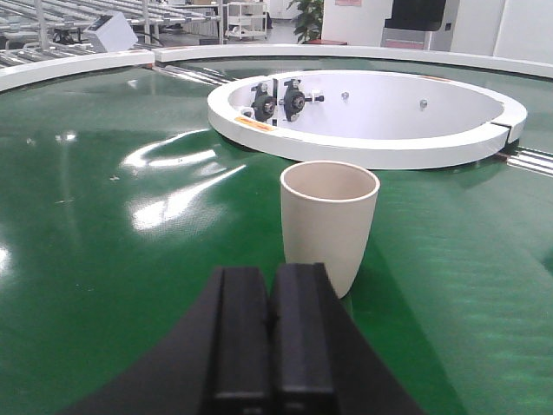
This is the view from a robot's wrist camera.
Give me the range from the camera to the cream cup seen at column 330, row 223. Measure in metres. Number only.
0.31
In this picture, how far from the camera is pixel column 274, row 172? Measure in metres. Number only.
0.59
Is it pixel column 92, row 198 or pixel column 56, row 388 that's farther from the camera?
pixel column 92, row 198
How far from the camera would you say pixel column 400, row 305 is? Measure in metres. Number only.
0.36
